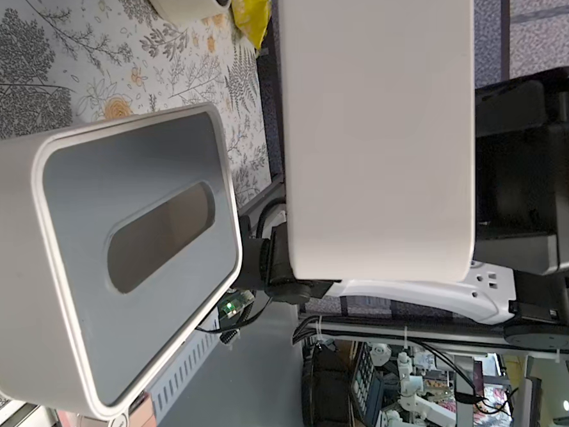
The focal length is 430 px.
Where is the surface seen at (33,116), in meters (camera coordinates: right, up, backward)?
(-0.179, 0.065, -0.280)

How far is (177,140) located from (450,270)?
6.34 inches

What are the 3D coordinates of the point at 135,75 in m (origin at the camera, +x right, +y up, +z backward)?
(-0.146, 0.126, -0.400)

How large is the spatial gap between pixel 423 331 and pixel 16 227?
776 mm

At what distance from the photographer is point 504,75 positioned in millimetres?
716

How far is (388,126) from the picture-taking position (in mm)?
148

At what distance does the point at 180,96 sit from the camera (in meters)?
0.481

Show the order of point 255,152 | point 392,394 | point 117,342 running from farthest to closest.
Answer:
point 392,394 > point 255,152 > point 117,342

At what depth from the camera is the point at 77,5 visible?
0.325 meters

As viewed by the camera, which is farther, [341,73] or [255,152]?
[255,152]

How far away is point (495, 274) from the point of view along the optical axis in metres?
0.511

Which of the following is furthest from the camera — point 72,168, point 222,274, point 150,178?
point 222,274

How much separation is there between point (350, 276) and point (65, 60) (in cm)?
27.7

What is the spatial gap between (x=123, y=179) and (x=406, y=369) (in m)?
1.228

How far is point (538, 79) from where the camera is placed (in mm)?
249

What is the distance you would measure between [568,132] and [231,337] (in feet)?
1.459

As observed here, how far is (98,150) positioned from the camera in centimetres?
18.2

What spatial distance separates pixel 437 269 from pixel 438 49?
0.066 metres

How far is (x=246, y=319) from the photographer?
1.815 ft

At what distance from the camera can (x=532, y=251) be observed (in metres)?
0.249

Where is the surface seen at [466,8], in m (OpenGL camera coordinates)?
(0.053, 0.058, -0.142)

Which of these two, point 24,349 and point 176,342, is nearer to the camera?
point 24,349

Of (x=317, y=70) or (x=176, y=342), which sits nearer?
(x=317, y=70)
